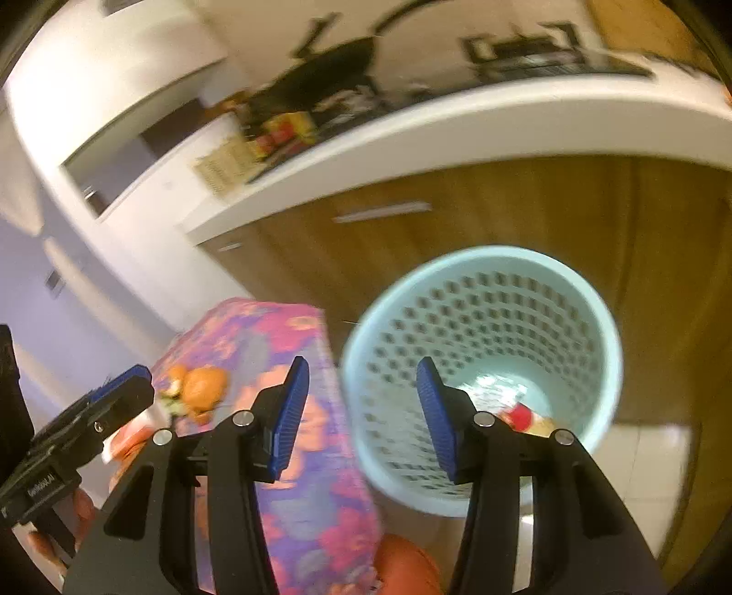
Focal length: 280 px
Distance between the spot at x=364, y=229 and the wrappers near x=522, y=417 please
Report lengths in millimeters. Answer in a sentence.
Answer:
Between the spot at x=364, y=229 and the wrappers near x=522, y=417, the distance is 365 mm.
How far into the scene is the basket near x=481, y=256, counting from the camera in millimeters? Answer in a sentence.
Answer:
Looking through the camera, the basket near x=481, y=256 is about 295 mm away.
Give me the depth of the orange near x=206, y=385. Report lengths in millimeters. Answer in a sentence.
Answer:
The depth of the orange near x=206, y=385 is 261 mm.
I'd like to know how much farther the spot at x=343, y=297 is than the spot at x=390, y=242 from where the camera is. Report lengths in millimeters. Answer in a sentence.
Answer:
Taking the spot at x=390, y=242 as the reference, the spot at x=343, y=297 is farther away by 213 mm.
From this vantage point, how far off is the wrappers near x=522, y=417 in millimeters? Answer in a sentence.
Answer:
The wrappers near x=522, y=417 sits 345 mm from the camera.
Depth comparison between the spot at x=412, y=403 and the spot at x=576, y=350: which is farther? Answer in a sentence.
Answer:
When the spot at x=412, y=403 and the spot at x=576, y=350 are compared by camera distance, the farther is the spot at x=412, y=403.
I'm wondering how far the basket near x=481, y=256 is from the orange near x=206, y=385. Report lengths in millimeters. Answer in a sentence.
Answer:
The distance from the orange near x=206, y=385 to the basket near x=481, y=256 is 334 mm.
